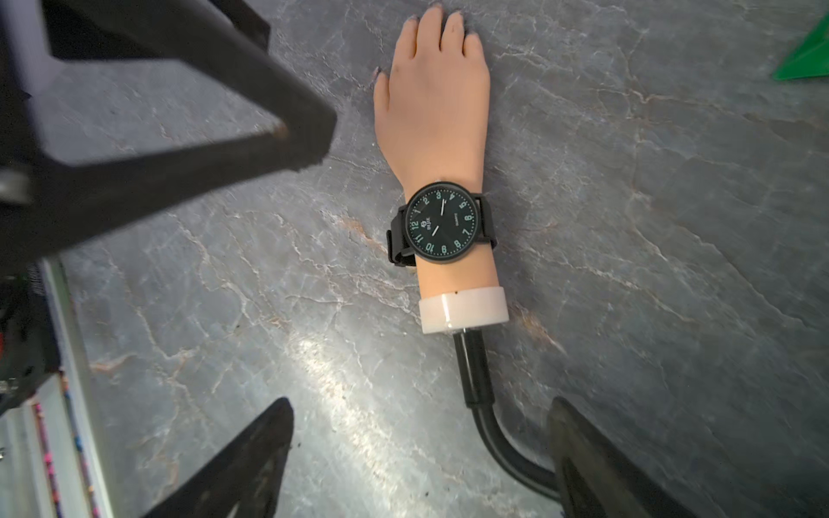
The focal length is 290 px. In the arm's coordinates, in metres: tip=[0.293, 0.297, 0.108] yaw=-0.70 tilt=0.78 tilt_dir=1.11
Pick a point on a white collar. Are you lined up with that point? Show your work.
White collar: pixel (464, 309)
Spot straight below the gripper: (449, 385)
Error right in the image ≈ 0.014 m
Error up in the image ≈ 0.038 m
Image right, in the arm's axes = (cos(yaw), sin(yaw)) = (cos(-0.70), sin(-0.70)) = (0.765, -0.644)
Image up, in the arm's axes = (-sin(yaw), cos(yaw)) = (0.644, 0.765)
Move = error right × image right + error up × image up = 0.014 × (0.765, -0.644) + 0.038 × (0.644, 0.765) = (0.035, 0.020) m
Goal = tip + move = (0.293, 0.297) + (0.035, 0.020) = (0.328, 0.317) m
Distance to move = √(0.035² + 0.020²) = 0.040 m
Lined up (within 0.02 m)? 0.040 ≥ 0.02, so no
